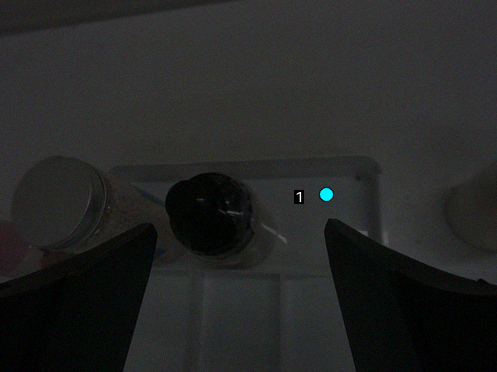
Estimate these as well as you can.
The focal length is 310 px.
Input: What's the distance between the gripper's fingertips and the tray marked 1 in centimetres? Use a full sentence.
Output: The tray marked 1 is located 16.7 centimeters from the end effector's fingertips.
